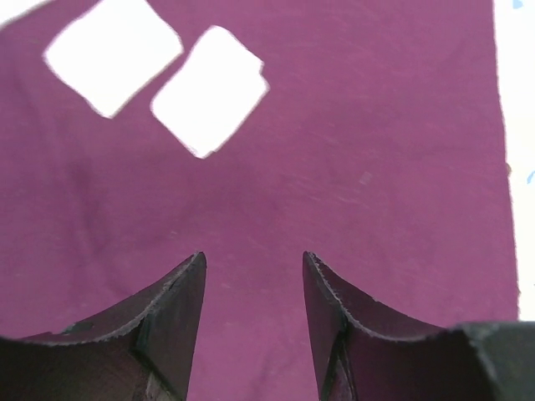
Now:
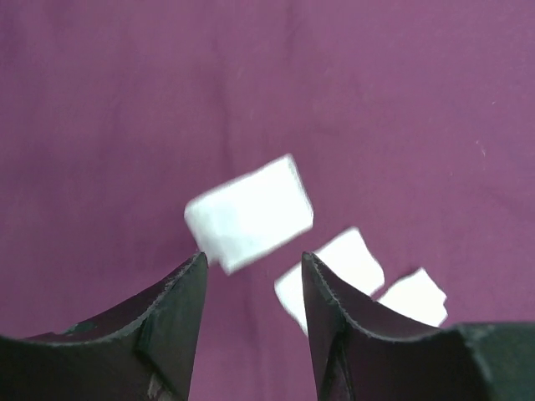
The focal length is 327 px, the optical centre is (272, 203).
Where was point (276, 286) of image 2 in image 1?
[46, 55]
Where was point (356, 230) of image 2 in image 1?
out of view
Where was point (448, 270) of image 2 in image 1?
[261, 32]
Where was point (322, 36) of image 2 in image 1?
out of view
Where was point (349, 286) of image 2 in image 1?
on the gripper
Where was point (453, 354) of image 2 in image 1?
on the gripper
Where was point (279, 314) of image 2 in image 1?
[60, 90]
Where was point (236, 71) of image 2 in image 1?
out of view
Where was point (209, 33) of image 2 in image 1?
out of view
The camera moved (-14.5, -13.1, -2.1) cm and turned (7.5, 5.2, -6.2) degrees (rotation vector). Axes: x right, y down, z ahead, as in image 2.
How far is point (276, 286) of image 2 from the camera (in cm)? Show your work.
Same point in image 1: (46, 55)
Lens distortion: small
With the camera's turn undone = (46, 55) rotated by (-7.5, -5.2, 6.2) degrees = (29, 71)
Parallax in x = 29 - 276 = -247 px
Pixels from centre = 29 - 272 = -243 px
Depth = (focal length × move right - pixels from centre × move ahead) / parallax = (327 × (-14.5) - (-243) × (-2.1)) / (-247) = (-4741.5 - 510.3) / (-247) = -5251.8 / (-247) = 21.3 cm
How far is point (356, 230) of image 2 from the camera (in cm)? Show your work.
Same point in image 1: out of view, so can't triangulate
Depth by eye ≈ 21.9 cm
